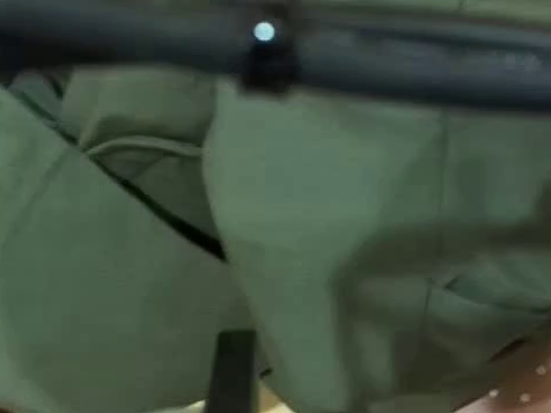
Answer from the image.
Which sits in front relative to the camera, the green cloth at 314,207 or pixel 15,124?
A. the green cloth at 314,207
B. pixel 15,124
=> A
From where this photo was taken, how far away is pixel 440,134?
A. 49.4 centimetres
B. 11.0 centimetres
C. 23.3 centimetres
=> C
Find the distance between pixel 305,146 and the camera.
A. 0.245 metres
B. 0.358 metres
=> A
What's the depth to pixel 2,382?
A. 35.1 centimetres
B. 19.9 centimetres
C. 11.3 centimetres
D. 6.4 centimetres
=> A
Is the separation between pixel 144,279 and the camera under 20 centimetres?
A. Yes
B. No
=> B
